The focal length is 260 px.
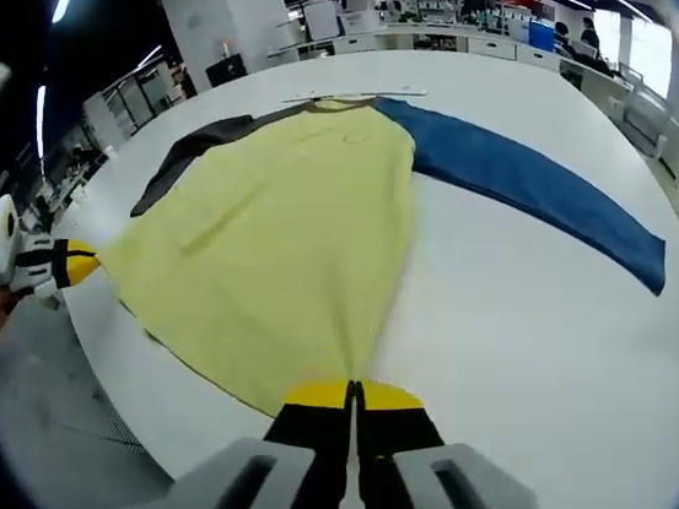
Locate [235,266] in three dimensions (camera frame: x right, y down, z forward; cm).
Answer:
(-8.5, 1.0, 19.9)

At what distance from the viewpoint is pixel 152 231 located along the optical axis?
0.268 metres

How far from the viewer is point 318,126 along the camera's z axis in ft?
1.105

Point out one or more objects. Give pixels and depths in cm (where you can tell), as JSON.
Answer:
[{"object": "white pillar", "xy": [232, 6]}, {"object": "grey sleeve", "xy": [195, 146], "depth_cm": 40.5}, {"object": "collar", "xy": [339, 104], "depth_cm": 38.1}]

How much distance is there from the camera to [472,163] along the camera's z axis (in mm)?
226

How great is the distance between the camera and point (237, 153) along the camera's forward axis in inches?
13.38

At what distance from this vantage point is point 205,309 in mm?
177

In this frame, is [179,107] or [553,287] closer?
[553,287]

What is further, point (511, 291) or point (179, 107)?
point (179, 107)

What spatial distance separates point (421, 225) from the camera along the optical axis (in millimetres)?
193

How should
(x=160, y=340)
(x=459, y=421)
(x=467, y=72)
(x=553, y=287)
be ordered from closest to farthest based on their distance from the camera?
(x=459, y=421)
(x=553, y=287)
(x=160, y=340)
(x=467, y=72)

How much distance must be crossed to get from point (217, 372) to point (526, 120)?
47.7 centimetres

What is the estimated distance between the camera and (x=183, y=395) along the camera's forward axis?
0.144 m

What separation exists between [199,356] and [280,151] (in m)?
0.259

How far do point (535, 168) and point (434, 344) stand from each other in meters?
0.224

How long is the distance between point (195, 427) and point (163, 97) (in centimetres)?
691.5

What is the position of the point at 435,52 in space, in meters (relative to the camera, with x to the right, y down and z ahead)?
(0.330, -0.724, 0.664)

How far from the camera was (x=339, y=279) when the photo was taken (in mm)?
171
